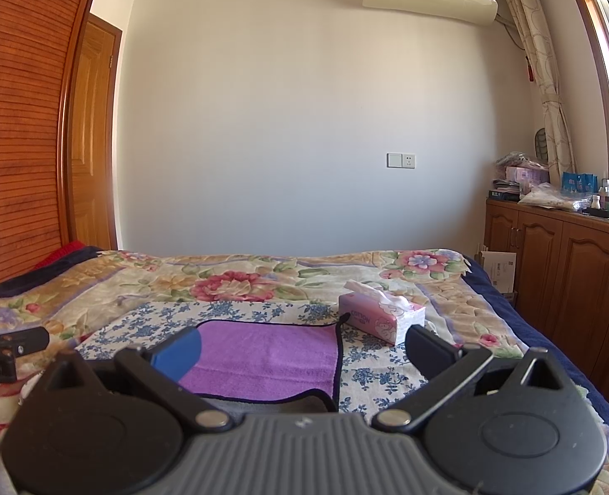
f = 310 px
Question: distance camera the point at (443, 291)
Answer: Around 0.819 meters.

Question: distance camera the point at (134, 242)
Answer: Around 2.013 meters.

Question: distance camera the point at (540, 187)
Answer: Around 1.261 meters.

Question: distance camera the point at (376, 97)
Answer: Around 1.677 meters.

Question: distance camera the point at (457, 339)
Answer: Around 0.557 meters.

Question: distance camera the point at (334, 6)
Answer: Around 1.551 meters.

